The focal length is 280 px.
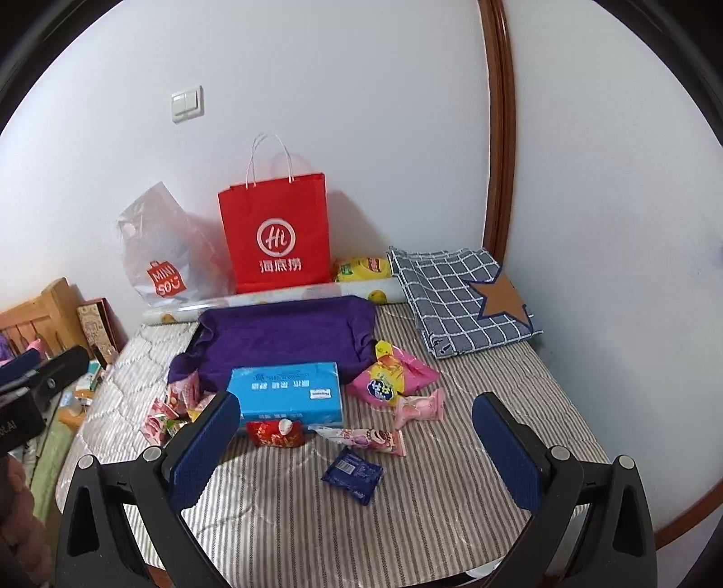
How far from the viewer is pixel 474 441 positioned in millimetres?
324

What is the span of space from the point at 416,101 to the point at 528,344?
61.4 centimetres

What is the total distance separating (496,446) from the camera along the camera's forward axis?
0.083m

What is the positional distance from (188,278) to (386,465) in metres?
0.541

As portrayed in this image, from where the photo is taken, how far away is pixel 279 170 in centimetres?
58.6

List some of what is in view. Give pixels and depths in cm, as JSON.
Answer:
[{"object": "striped mattress", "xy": [429, 519], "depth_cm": 24.2}, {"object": "blue tissue box", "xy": [284, 391], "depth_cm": 33.9}]

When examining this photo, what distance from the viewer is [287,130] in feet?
1.754

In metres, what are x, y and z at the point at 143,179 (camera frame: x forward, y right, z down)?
(0.516, -0.569, -0.362)

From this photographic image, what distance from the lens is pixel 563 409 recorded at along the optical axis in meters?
0.345

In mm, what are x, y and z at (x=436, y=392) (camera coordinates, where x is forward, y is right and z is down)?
(348, 106, 103)

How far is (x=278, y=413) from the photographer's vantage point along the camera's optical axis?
12.50 inches

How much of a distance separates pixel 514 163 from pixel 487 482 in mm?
719

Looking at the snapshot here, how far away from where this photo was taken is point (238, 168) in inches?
22.24

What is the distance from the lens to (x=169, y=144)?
0.487 metres

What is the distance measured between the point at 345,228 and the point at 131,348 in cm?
61.0

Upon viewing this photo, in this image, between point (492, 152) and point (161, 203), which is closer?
point (161, 203)

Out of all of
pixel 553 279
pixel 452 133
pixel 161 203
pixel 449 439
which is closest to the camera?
pixel 449 439

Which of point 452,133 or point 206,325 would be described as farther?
point 452,133
